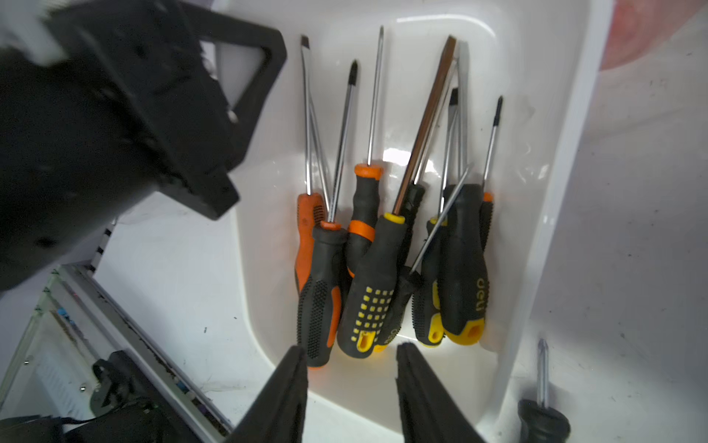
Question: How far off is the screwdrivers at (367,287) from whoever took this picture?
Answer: 159 mm

